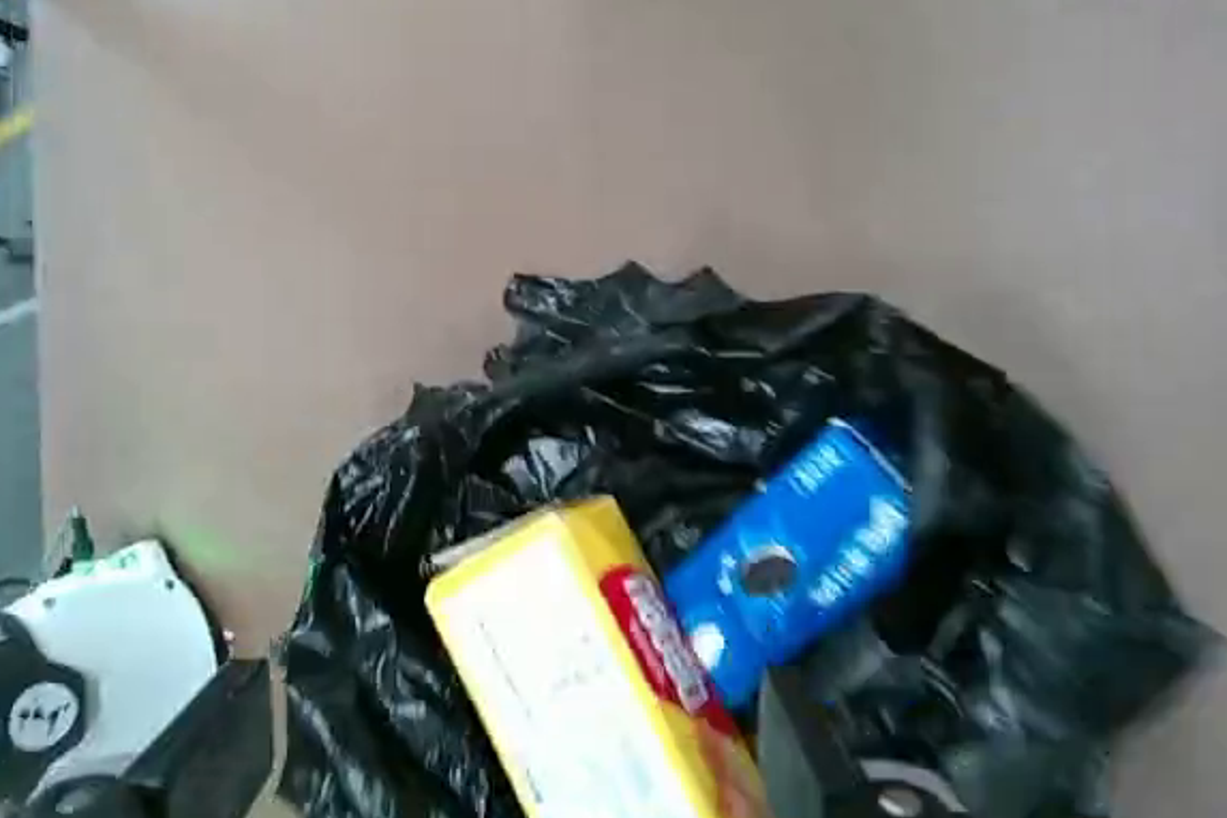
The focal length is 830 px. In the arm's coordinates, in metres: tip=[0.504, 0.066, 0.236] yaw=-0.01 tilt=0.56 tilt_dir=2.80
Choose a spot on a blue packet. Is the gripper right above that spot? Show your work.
Blue packet: at (797, 553)
Going straight down, the gripper lands at: (793, 560)
Error right in the image: about 0.001 m
Error up in the image: about 0.002 m
Image right, in the arm's axes = (cos(yaw), sin(yaw)) = (cos(-0.01), sin(-0.01)) = (1.000, -0.010)
Image up, in the arm's axes = (-sin(yaw), cos(yaw)) = (0.010, 1.000)
Move = error right * image right + error up * image up = 0.001 * (1.000, -0.010) + 0.002 * (0.010, 1.000) = (0.001, 0.002) m
Goal = tip + move = (0.504, 0.066) + (0.001, 0.002) = (0.505, 0.068) m
Distance to move = sqrt(0.001^2 + 0.002^2) = 0.002 m
Lined up (within 0.02 m)? 0.002 < 0.02, so yes
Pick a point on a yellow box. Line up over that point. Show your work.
Yellow box: at (592, 712)
Going straight down, the gripper lands at: (793, 560)
Error right in the image: about -0.071 m
Error up in the image: about -0.061 m
Image right, in the arm's axes = (cos(yaw), sin(yaw)) = (cos(-0.01), sin(-0.01)) = (1.000, -0.010)
Image up, in the arm's axes = (-sin(yaw), cos(yaw)) = (0.010, 1.000)
Move = error right * image right + error up * image up = -0.071 * (1.000, -0.010) + (-0.061) * (0.010, 1.000) = (-0.072, -0.060) m
Goal = tip + move = (0.504, 0.066) + (-0.072, -0.060) = (0.432, 0.006) m
Distance to move = sqrt((-0.072)^2 + (-0.060)^2) = 0.094 m
Lined up to begin with (within 0.02 m)? 0.094 >= 0.02, so no
